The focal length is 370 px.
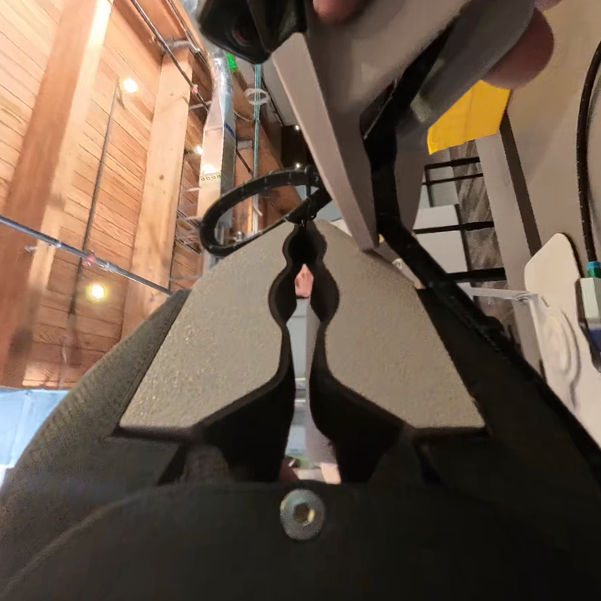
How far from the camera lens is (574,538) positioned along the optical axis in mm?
54

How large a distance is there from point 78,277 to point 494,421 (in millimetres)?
3575

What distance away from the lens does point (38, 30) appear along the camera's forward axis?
8.948 ft

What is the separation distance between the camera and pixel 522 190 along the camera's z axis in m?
0.491

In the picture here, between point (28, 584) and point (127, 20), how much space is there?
515.6cm

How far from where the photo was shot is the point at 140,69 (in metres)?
3.910

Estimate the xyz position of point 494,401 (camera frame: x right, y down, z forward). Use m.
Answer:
(0.035, 0.017, 0.069)

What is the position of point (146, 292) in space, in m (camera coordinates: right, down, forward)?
(-1.463, -0.119, 3.576)

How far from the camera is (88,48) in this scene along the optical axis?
2.747m

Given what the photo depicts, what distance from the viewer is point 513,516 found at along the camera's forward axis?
0.183ft

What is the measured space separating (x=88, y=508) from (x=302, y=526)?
30mm

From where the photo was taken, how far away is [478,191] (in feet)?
12.281

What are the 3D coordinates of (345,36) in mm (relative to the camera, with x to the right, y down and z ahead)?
(13, -74, 94)

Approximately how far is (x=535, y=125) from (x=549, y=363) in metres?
0.295

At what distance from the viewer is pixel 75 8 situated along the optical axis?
9.477 ft

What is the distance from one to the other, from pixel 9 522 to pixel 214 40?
21.4 centimetres

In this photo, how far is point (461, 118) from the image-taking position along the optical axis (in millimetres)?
500
